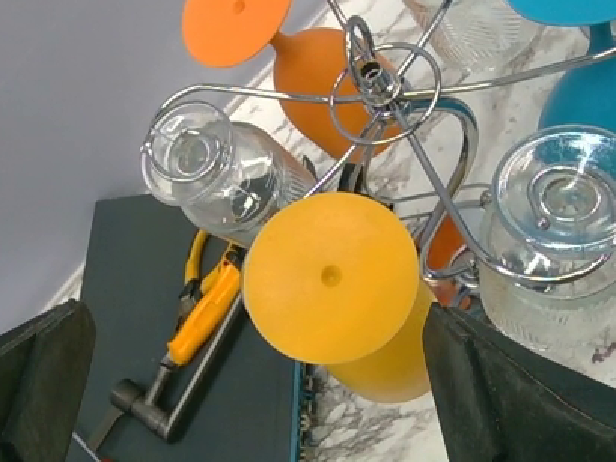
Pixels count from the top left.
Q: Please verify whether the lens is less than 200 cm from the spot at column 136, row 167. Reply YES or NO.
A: YES
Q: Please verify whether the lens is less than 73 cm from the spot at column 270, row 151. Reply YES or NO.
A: YES
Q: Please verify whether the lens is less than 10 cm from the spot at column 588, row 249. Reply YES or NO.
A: NO
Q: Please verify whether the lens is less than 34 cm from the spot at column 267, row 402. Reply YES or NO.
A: NO
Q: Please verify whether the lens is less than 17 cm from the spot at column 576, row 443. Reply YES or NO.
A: YES
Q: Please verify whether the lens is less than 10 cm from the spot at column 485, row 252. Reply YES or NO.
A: NO
